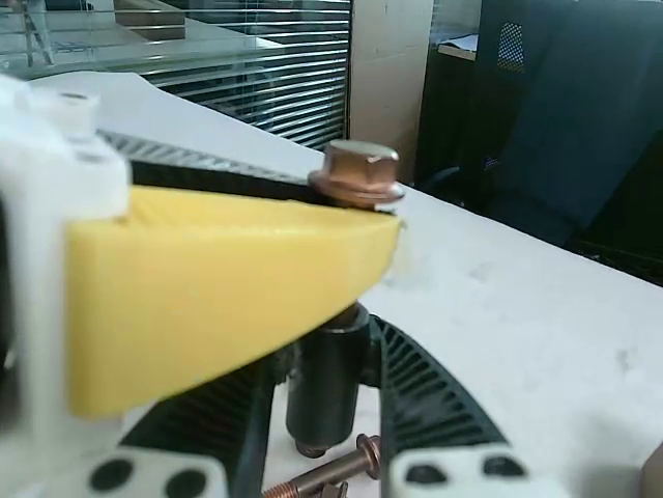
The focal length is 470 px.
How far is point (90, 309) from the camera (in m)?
0.054
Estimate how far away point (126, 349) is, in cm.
5.6
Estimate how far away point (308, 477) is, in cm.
20.9
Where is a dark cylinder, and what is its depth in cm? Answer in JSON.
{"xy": [323, 379], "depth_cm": 11.9}
